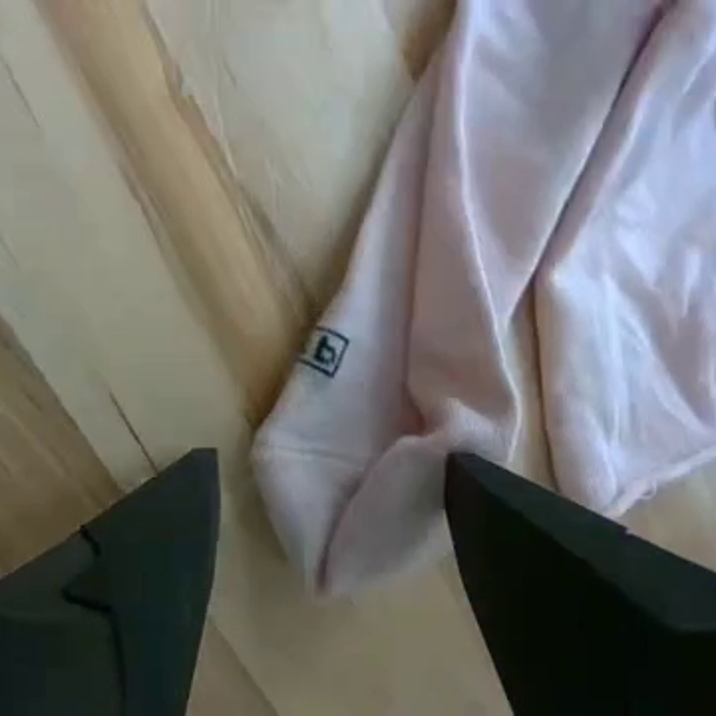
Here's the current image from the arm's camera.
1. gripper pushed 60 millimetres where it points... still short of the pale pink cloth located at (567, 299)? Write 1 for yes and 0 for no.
0
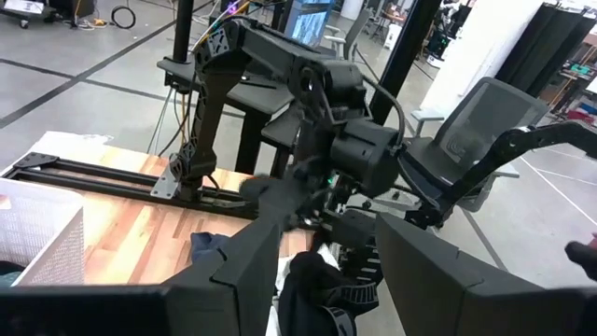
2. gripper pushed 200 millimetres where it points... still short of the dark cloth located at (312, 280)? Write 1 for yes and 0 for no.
1
